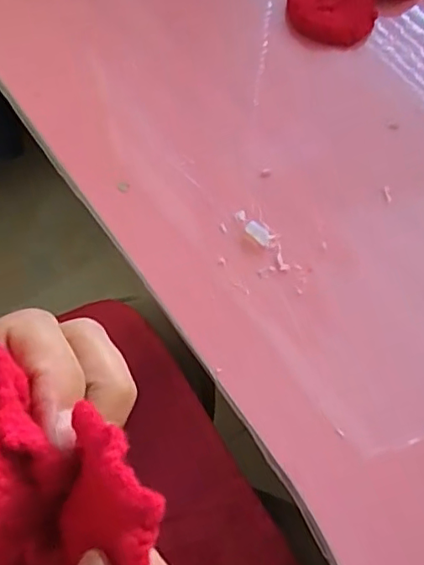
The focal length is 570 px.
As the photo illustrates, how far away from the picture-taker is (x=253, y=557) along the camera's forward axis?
48.7cm

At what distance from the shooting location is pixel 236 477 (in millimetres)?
506

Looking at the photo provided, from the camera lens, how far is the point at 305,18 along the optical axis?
33.8 centimetres

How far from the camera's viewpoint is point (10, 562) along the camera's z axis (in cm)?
14.2

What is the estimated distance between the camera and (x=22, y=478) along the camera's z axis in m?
0.15

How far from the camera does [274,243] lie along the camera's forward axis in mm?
293

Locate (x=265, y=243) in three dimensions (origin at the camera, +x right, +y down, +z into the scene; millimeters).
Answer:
(27, -20, 292)

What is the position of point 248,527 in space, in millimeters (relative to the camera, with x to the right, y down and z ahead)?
(31, 216, 494)

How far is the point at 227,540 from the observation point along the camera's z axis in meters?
0.49

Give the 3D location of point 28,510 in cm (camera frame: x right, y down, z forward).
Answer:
(-4.8, 6.0, 14.7)

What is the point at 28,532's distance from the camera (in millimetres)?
147

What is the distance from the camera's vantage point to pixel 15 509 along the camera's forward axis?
0.473 feet
